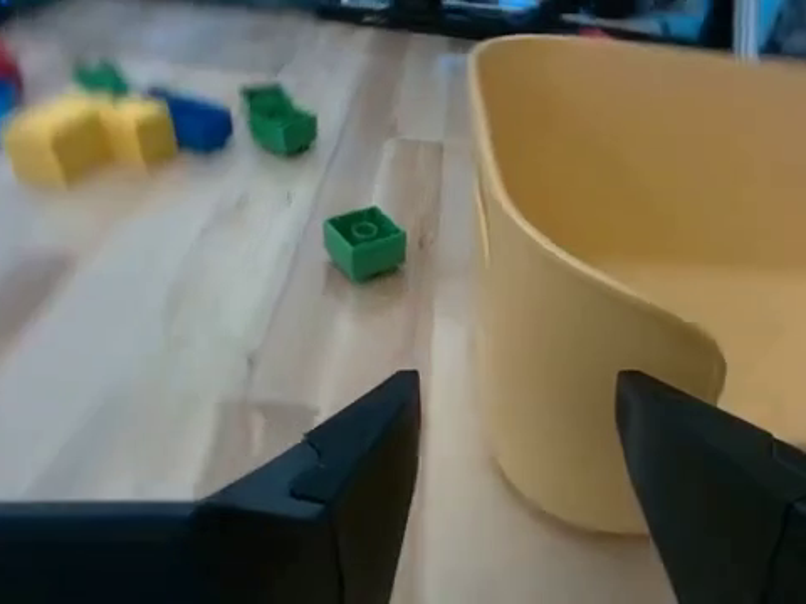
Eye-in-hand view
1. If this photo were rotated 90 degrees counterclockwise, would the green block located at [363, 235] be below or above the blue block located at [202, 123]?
above
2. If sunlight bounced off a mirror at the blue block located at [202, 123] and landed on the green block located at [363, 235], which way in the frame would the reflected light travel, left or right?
right
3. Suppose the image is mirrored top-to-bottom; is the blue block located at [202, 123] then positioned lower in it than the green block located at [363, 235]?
yes
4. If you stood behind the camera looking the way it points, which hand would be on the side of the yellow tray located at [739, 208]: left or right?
right
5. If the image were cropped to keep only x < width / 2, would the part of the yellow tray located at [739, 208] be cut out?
yes
